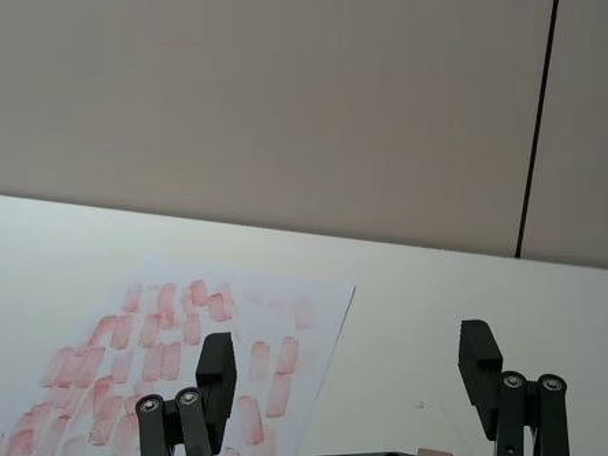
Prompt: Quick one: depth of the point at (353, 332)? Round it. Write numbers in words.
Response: forty-three centimetres

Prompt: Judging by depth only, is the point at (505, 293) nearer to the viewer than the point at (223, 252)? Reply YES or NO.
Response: YES

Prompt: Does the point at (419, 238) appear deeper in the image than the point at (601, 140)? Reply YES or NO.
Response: YES

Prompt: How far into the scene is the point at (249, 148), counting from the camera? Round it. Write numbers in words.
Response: fifty-four centimetres

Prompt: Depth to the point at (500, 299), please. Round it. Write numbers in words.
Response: forty-five centimetres

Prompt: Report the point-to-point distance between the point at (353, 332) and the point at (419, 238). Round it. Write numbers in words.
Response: fifteen centimetres

